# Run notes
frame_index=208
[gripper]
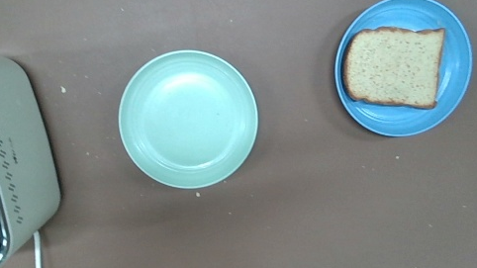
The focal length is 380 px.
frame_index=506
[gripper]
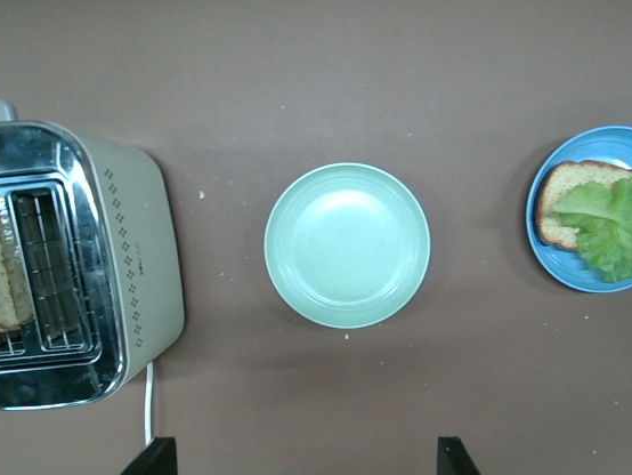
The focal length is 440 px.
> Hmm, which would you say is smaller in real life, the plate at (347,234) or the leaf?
the leaf
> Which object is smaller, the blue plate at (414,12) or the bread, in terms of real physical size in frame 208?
the bread
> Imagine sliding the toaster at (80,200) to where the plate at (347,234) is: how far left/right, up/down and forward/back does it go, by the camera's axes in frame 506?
right 22.6 cm, down 1.1 cm, forward 18.1 cm
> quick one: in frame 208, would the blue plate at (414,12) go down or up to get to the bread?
down
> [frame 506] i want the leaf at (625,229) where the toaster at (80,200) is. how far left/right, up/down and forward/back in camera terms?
left 54.8 cm, up 0.7 cm, back 14.4 cm
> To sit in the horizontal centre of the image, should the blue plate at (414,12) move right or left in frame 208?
left
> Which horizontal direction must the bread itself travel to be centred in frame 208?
left
